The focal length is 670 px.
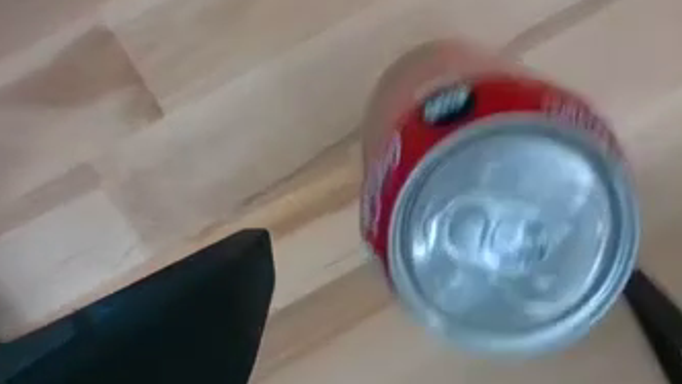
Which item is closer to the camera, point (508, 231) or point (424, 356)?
point (508, 231)

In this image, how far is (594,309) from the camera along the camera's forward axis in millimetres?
134

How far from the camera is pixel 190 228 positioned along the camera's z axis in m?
0.270

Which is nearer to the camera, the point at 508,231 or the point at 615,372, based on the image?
the point at 508,231

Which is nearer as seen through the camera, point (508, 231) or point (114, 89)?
point (508, 231)

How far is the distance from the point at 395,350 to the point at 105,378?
8.72 inches

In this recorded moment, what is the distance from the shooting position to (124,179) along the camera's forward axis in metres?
0.266

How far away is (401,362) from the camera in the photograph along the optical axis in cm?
28.4

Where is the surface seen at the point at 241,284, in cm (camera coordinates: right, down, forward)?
(-1.3, 1.3, 9.9)

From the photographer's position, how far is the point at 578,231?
0.128 m

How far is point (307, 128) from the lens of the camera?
255 mm

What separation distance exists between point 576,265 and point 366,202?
0.155ft

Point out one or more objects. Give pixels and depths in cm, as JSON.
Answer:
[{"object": "red can", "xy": [500, 212], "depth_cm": 12.8}]

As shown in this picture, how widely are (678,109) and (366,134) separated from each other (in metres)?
0.123

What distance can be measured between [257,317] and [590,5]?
18.6 centimetres

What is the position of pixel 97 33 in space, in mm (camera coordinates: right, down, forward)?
(-84, -56, 249)

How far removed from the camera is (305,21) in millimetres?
242

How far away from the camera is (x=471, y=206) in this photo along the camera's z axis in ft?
0.421
